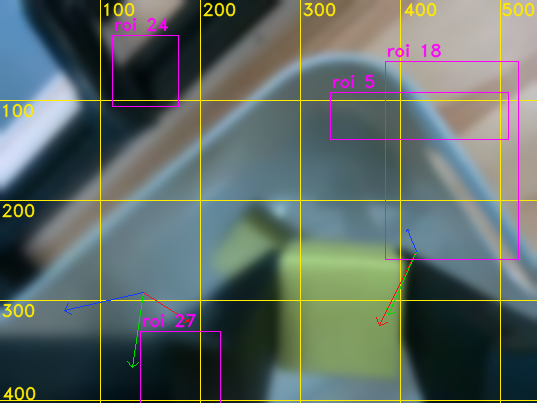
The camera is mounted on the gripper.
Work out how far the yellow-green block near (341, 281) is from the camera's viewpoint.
8.6 centimeters
